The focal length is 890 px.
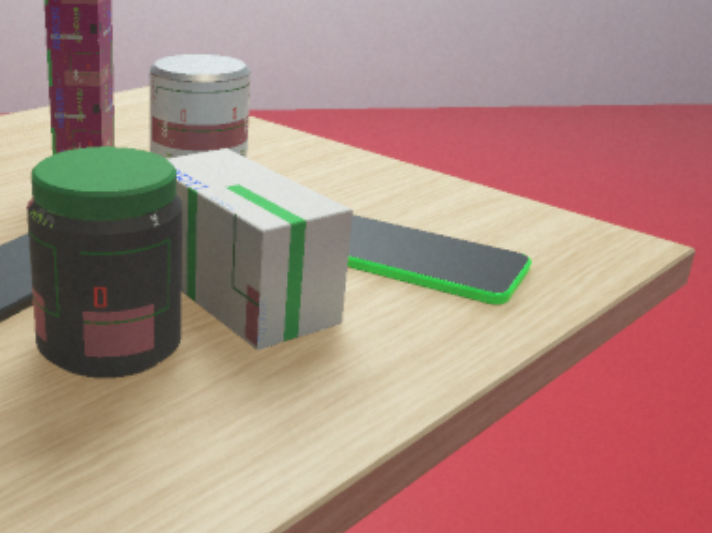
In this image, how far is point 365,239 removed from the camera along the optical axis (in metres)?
0.624

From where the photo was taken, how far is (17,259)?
54.4cm

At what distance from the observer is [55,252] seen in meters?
0.413

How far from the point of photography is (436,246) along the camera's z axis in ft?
2.044

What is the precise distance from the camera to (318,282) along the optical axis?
0.500 m

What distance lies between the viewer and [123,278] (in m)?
0.421

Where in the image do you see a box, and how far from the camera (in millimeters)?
[79, 40], 612 millimeters

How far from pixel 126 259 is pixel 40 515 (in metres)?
0.127

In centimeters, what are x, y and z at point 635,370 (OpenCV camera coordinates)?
(57.5, 21.8, 200.9)

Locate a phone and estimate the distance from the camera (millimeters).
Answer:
(436, 261), 600 millimeters

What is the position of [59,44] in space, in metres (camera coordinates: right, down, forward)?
(-0.213, -0.162, 0.612)

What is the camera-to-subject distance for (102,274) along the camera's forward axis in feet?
1.365

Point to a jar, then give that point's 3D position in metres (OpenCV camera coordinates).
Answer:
[106, 259], at (-0.120, -0.003, 0.413)

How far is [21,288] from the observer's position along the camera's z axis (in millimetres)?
510

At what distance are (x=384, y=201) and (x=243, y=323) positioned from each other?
253mm

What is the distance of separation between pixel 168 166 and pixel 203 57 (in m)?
0.237
